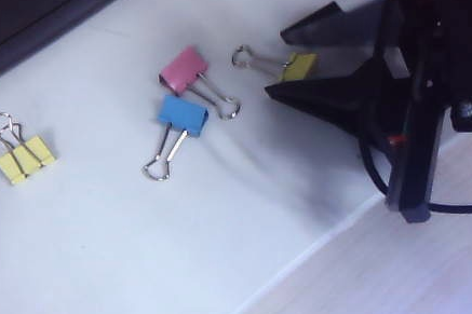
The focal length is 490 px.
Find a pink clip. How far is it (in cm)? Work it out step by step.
Location: (186, 69)
Opposite edges: (167, 87), (199, 55)
Size in the image = sqrt((199 - 167)**2 + (87 - 55)**2) = 45 px
Actual size ~ 2.8 cm
Distance = focal length * actual size / size in the image = 490 * 2.8 / 45 = 30.5 cm
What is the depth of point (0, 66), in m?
0.284
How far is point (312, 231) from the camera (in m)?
0.261
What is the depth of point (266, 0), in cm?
31.3
